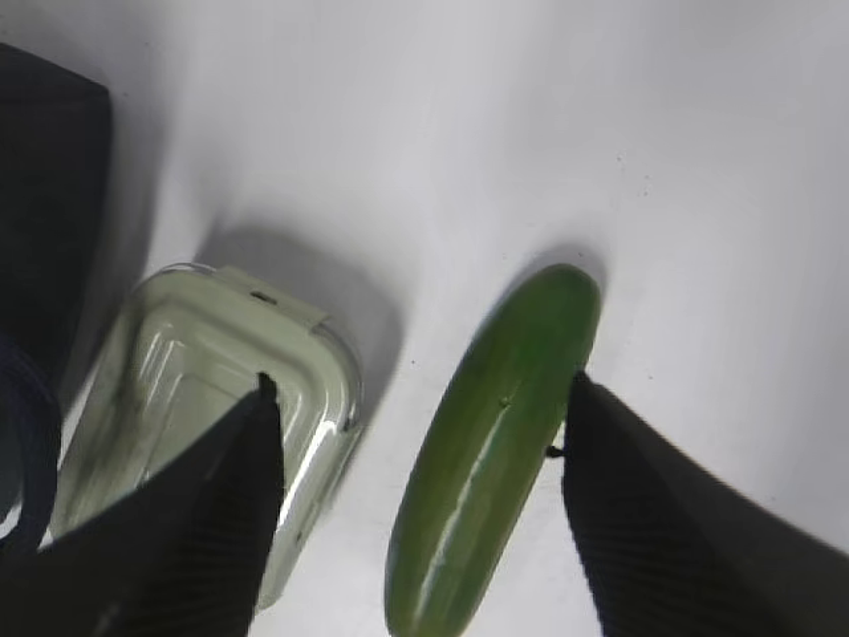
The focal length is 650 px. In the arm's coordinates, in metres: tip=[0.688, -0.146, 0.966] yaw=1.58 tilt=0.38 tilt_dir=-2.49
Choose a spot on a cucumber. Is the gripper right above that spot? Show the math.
Cucumber: pixel (498, 439)
Going straight down, the gripper lands at: (498, 315)
Error right in the image ≈ 0.002 m
Error up in the image ≈ -0.046 m
Image right, in the arm's axes = (cos(yaw), sin(yaw)) = (cos(1.58), sin(1.58)) = (-0.009, 1.000)
Image up, in the arm's axes = (-sin(yaw), cos(yaw)) = (-1.000, -0.009)
Move = error right · image right + error up · image up = 0.002 · (-0.009, 1.000) + (-0.046) · (-1.000, -0.009) = (0.046, 0.002) m
New position = tip + move = (0.688, -0.146) + (0.046, 0.002) = (0.734, -0.144) m
Length of the move = √(0.046² + 0.002²) = 0.046 m
Lined up (within 0.02 m)? 0.046 ≥ 0.02, so no
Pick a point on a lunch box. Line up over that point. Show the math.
Lunch box: pixel (174, 413)
Going straight down, the gripper lands at: (498, 315)
Error right in the image ≈ -0.124 m
Error up in the image ≈ -0.038 m
Image right, in the arm's axes = (cos(yaw), sin(yaw)) = (cos(1.58), sin(1.58)) = (-0.009, 1.000)
Image up, in the arm's axes = (-sin(yaw), cos(yaw)) = (-1.000, -0.009)
Move = error right · image right + error up · image up = -0.124 · (-0.009, 1.000) + (-0.038) · (-1.000, -0.009) = (0.039, -0.124) m
New position = tip + move = (0.688, -0.146) + (0.039, -0.124) = (0.727, -0.270) m
Length of the move = √(0.039² + (-0.124)²) = 0.130 m
Lined up to begin with (within 0.02 m)? 0.130 ≥ 0.02, so no
